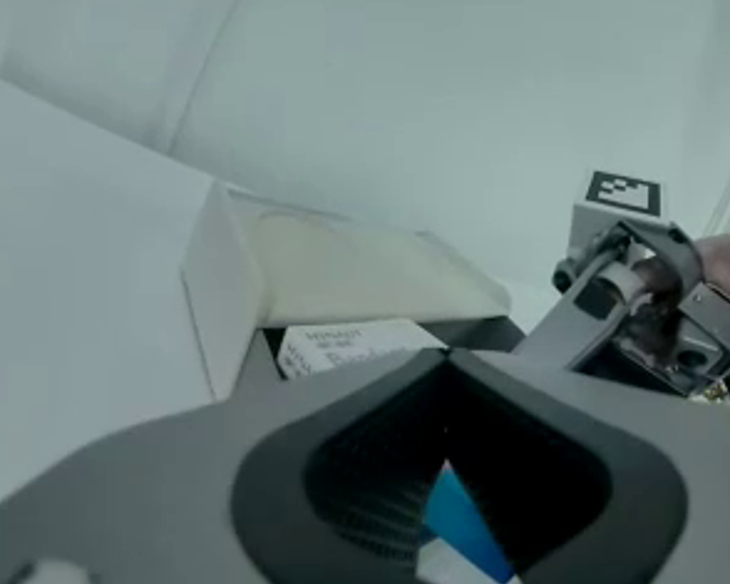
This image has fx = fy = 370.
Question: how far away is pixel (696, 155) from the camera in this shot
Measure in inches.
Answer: 34.5 inches

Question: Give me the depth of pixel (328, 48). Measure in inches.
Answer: 19.0 inches

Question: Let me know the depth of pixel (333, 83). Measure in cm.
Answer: 51.6 centimetres

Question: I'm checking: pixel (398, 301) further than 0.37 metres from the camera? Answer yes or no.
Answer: no

